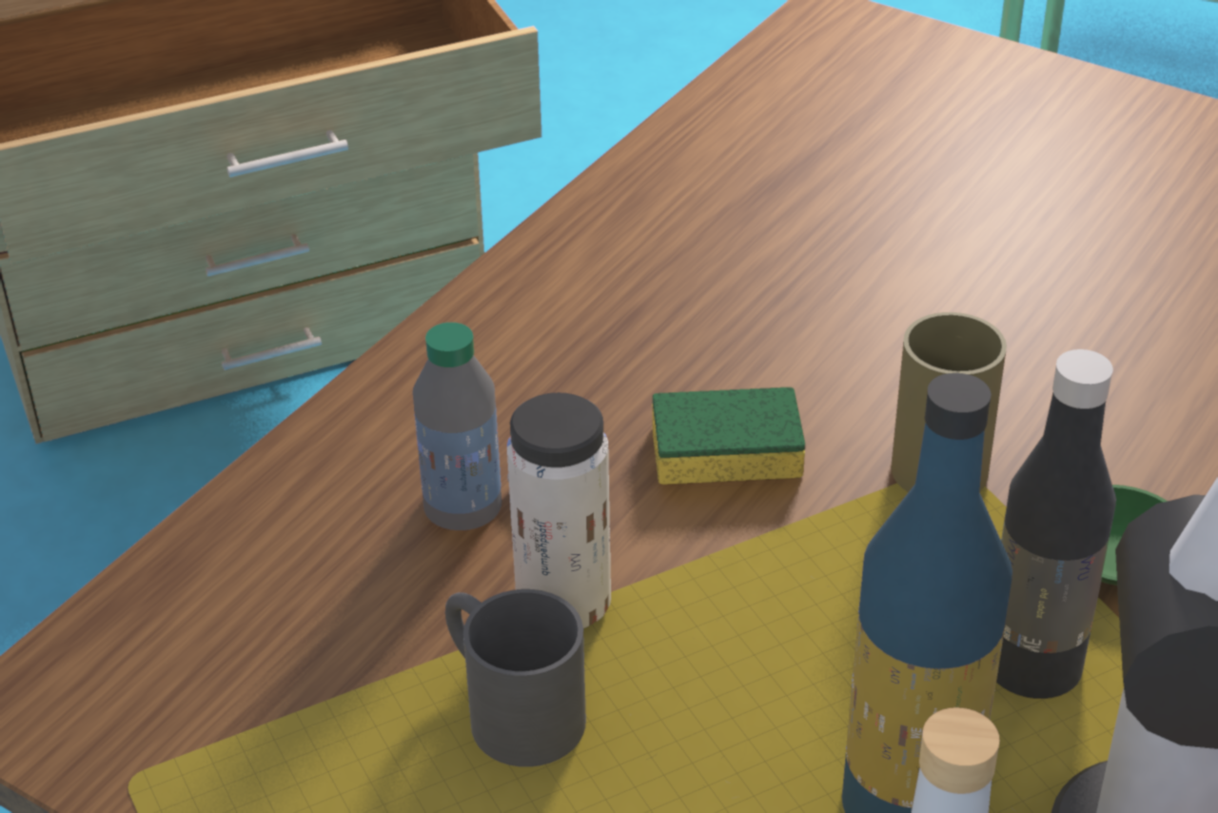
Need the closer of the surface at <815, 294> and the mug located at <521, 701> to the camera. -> mug located at <521, 701>
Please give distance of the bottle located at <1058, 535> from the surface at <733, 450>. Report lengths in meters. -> 0.28
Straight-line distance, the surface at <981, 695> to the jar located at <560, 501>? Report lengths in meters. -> 0.27
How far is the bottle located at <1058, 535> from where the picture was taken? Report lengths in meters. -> 1.13
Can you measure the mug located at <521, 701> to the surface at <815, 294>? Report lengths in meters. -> 0.51
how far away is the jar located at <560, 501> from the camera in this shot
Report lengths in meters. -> 1.18
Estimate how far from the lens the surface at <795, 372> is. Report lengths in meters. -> 1.46
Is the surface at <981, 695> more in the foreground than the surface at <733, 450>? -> Yes.
